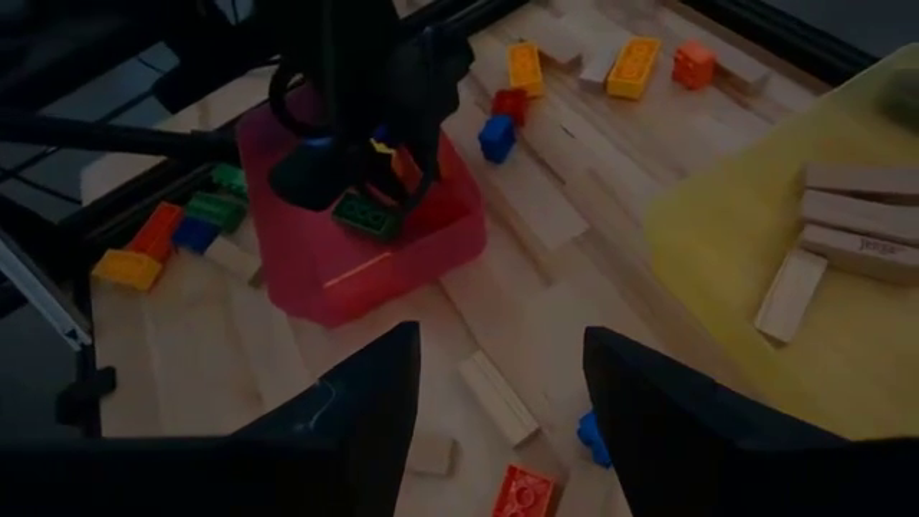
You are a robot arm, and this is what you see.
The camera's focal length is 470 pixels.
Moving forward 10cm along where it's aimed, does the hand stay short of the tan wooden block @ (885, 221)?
yes
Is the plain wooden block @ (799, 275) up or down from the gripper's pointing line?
down
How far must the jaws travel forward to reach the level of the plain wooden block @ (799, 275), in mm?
206mm
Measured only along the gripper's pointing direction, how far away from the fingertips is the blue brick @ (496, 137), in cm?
35.1cm
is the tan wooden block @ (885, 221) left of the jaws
no
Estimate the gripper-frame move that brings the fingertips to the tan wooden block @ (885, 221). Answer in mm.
right 276mm / down 30mm / forward 209mm
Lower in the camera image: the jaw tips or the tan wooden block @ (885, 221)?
the jaw tips
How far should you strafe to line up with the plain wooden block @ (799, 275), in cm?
right 22.6cm
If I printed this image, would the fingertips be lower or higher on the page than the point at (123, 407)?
higher
